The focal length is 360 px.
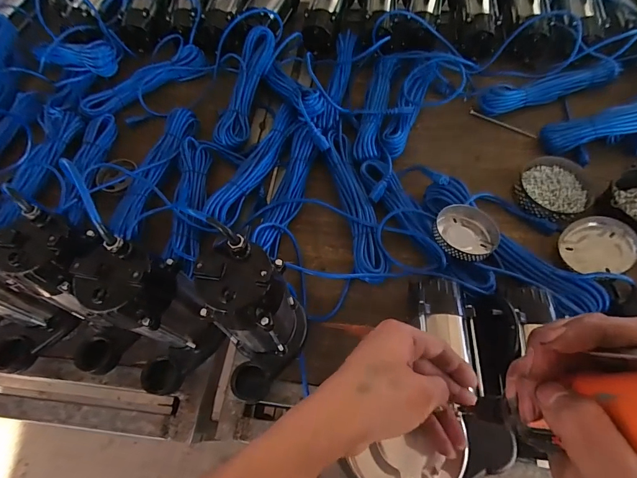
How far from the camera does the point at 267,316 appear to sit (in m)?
0.42

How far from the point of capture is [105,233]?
388mm

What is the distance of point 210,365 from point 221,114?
59.8cm

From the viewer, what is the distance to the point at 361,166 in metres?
0.74

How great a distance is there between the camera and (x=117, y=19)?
1037mm

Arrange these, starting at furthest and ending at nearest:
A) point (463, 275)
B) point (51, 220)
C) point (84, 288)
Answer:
point (463, 275) > point (51, 220) > point (84, 288)

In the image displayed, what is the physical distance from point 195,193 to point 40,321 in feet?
1.13

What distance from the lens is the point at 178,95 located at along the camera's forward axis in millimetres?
962

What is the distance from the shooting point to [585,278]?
1.933 feet

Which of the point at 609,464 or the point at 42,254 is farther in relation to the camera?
the point at 42,254

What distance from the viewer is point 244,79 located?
89.2 centimetres

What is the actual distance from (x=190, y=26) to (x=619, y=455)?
1.18m

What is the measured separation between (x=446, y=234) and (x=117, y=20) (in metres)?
1.09

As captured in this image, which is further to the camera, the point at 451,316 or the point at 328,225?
the point at 328,225

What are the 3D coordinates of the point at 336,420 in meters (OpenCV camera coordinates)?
(0.011, 0.115, 0.229)

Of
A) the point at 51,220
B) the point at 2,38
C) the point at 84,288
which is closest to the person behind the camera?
the point at 84,288

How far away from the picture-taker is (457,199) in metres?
0.70

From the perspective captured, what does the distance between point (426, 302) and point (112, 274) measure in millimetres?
428

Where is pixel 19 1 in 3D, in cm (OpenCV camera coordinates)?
(-99.3, -78.9, 120.4)

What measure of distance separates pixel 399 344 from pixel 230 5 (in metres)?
1.16

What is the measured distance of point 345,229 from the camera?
2.477ft

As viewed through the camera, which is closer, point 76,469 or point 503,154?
point 503,154

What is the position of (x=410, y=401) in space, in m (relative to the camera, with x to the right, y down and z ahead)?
(0.061, 0.108, 0.239)
